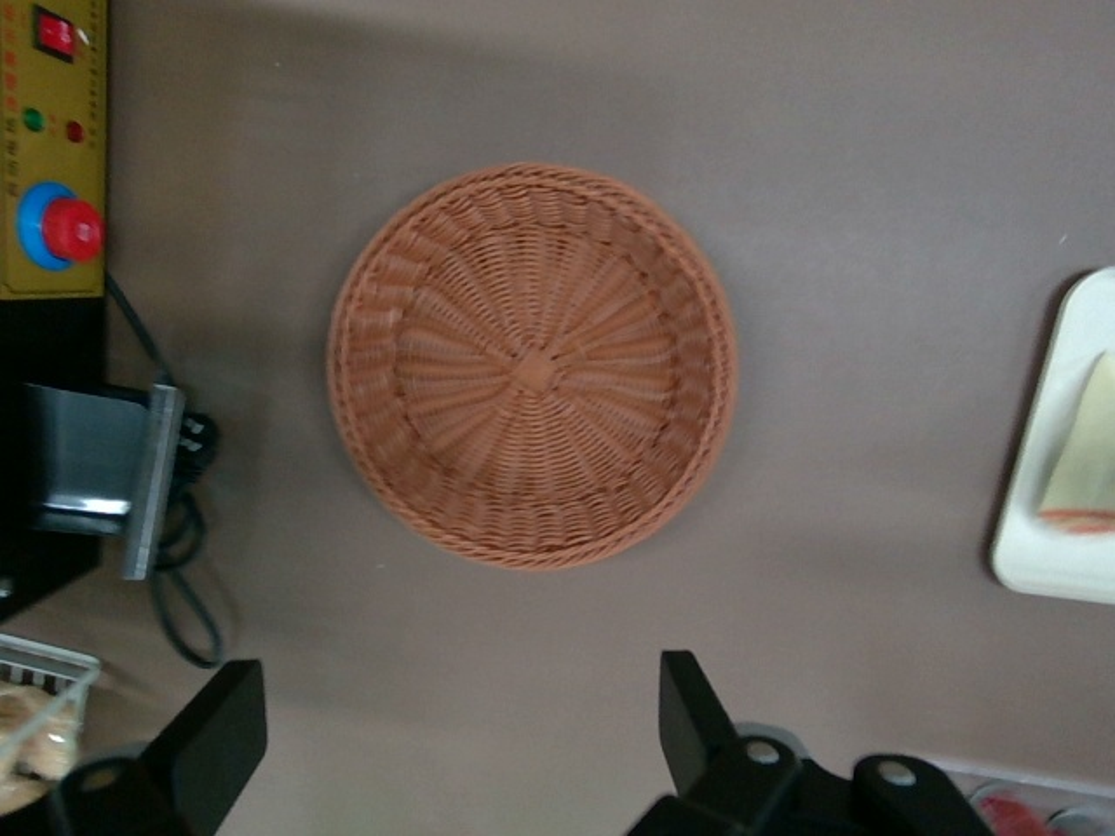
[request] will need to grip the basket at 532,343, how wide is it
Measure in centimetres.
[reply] 29.5cm
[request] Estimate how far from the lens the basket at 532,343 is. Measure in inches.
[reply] 20.7in
